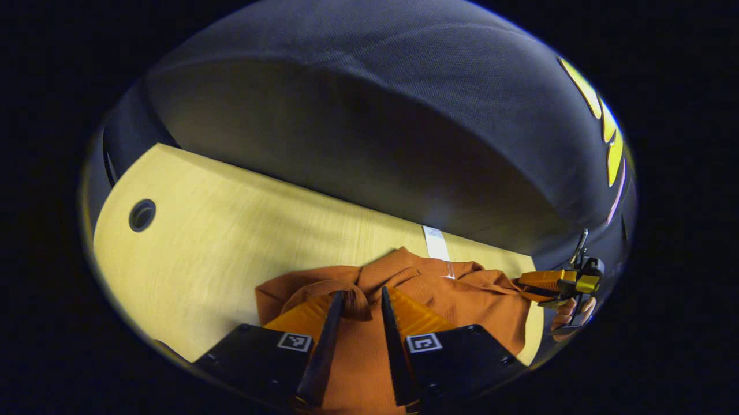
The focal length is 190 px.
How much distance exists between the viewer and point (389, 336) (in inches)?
2.92

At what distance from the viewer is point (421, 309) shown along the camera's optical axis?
9.4 cm

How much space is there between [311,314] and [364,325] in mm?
74

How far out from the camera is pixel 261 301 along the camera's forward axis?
0.412ft

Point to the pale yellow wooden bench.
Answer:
[231, 242]

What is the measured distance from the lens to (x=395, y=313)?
0.302ft

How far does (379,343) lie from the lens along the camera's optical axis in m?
0.13

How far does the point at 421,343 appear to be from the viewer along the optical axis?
55 millimetres

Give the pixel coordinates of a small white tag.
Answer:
(435,242)

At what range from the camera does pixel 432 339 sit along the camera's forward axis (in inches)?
2.30

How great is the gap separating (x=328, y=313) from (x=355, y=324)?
6.4cm

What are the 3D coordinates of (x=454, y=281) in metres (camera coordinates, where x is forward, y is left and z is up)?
(0.221, -0.121, -0.112)

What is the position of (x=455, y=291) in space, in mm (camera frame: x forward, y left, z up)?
(216, -123, -129)

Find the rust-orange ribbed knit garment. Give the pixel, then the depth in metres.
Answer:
(462, 300), 0.211 metres

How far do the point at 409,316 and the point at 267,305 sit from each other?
0.12 meters

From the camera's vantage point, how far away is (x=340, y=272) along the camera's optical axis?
0.17 m
